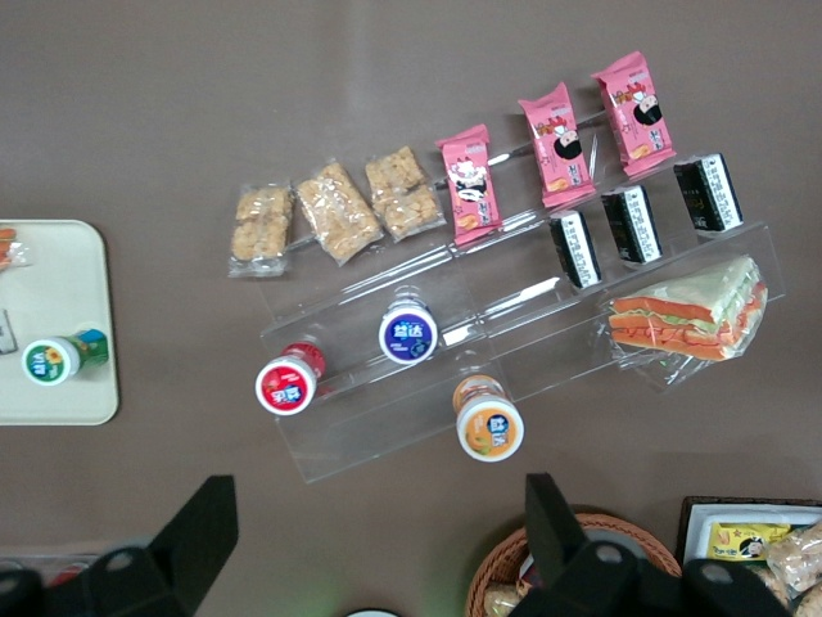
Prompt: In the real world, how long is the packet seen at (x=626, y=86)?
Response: 123mm

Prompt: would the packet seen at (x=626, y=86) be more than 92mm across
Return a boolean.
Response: false

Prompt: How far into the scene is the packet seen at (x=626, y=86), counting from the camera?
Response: 535mm

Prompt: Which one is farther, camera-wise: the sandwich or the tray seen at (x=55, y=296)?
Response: the tray

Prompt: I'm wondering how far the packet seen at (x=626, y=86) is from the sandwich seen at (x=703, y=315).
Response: 290mm

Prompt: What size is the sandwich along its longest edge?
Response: 132mm

